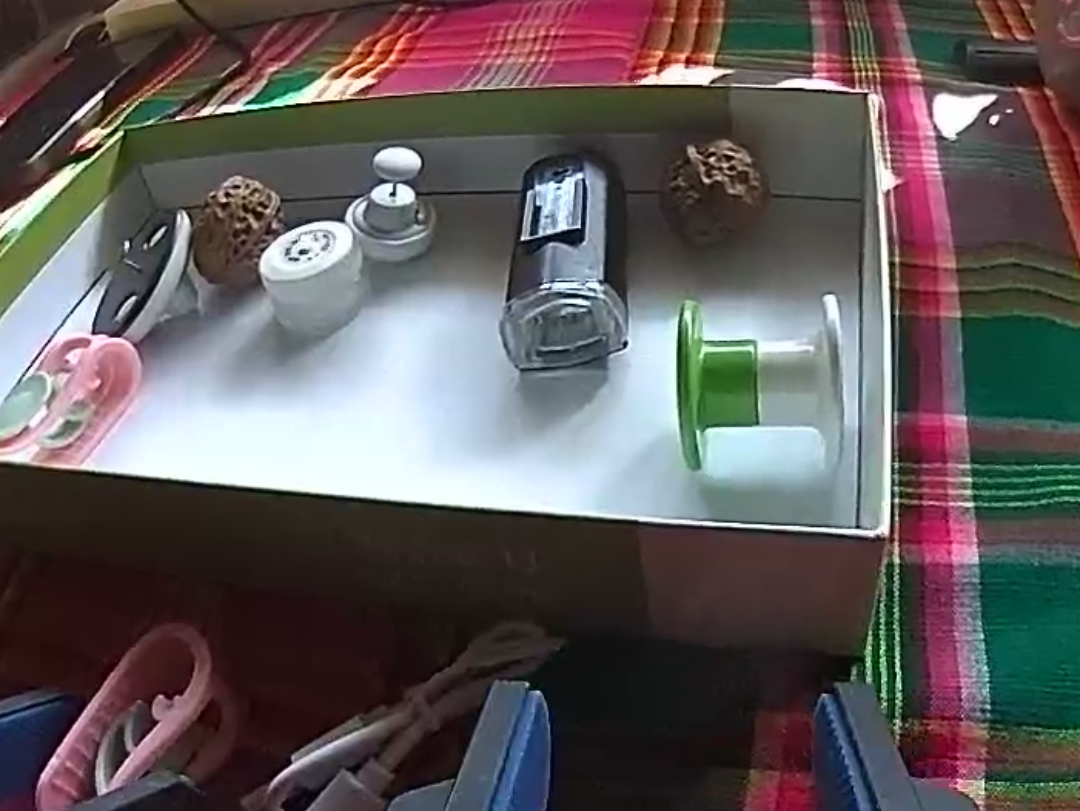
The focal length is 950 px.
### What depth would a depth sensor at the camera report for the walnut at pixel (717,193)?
22.6 cm

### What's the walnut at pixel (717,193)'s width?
2.6 cm

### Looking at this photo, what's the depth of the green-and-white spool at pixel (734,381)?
17.5 cm

